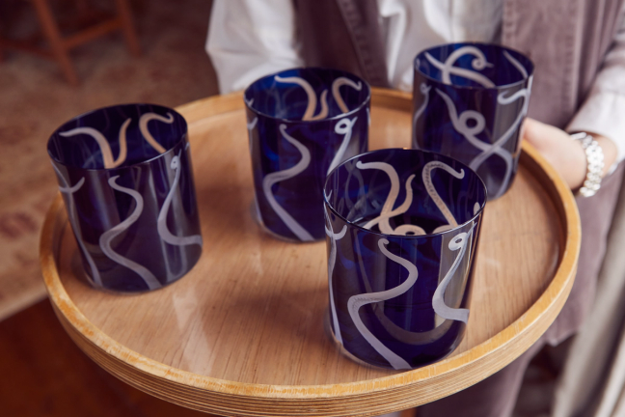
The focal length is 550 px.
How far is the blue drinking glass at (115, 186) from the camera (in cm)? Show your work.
Edge pixels: (126, 104), (126, 292)
True size: about 13.7 cm
Size in the image = 292 - 104 = 188 px
Depth = focal length * true size / size in the image = 550 * 13.7 / 188 = 40.1 cm
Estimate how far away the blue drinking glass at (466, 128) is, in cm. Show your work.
Edge pixels: (488, 44), (488, 199)
True size: about 13.1 cm
Size in the image = 199 - 44 = 155 px
Depth = focal length * true size / size in the image = 550 * 13.1 / 155 = 46.5 cm
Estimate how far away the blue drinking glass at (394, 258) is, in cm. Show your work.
Edge pixels: (401, 148), (401, 369)
True size: about 13.6 cm
Size in the image = 369 - 148 = 221 px
Depth = focal length * true size / size in the image = 550 * 13.6 / 221 = 33.8 cm
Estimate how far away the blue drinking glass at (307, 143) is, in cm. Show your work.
Edge pixels: (307, 67), (307, 242)
True size: about 13.8 cm
Size in the image = 242 - 67 = 175 px
Depth = focal length * true size / size in the image = 550 * 13.8 / 175 = 43.4 cm
